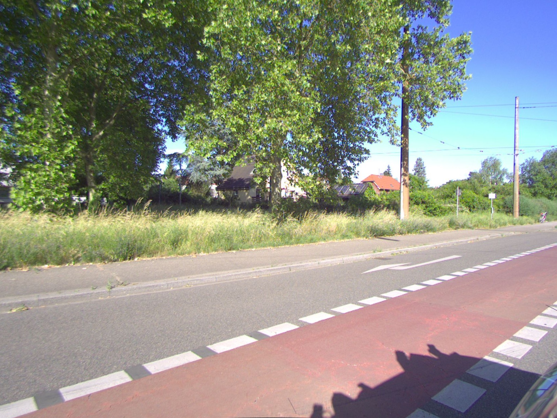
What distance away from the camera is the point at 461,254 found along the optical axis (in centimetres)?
1086

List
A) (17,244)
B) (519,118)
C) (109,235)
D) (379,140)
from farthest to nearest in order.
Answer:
(519,118)
(379,140)
(109,235)
(17,244)

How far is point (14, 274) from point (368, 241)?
10.5 meters

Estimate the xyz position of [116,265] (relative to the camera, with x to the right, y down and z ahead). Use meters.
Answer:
(-3.60, 1.20, 7.62)

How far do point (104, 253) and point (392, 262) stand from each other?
7241 mm

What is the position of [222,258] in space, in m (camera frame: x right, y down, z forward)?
(-1.41, 1.20, 8.73)

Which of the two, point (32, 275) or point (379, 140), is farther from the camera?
point (379, 140)

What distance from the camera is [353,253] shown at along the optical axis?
1034 cm

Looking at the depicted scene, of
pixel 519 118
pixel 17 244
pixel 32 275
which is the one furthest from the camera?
pixel 519 118

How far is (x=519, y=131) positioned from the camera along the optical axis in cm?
2941

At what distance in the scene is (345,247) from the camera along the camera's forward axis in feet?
37.5

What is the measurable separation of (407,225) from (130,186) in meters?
15.6

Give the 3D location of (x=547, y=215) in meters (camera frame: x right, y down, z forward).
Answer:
(24.24, 0.53, 31.48)

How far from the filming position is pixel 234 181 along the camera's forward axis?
45904 millimetres

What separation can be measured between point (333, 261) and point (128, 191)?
15155mm

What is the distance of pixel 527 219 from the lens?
1095 inches

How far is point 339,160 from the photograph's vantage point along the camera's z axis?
61.5 feet

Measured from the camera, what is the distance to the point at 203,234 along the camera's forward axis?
1000 centimetres

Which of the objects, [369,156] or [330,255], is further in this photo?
[369,156]

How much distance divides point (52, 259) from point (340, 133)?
554 inches

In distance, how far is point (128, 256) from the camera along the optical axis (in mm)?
8207

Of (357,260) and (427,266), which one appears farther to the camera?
(357,260)

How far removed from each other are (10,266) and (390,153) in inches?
1065
